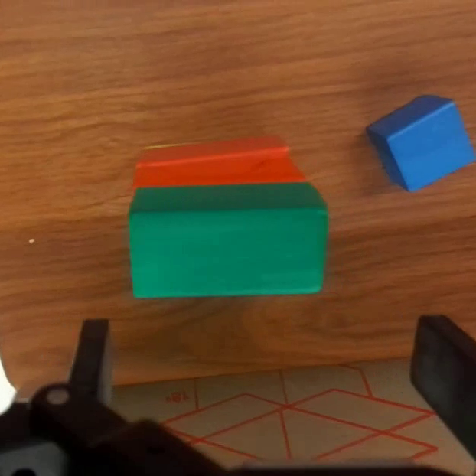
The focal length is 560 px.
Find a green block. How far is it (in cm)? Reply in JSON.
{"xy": [226, 239], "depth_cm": 17.3}
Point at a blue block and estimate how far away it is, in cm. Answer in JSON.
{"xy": [419, 138], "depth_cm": 24.3}
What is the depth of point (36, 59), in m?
0.263
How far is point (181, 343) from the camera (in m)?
0.322
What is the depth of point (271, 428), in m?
0.317
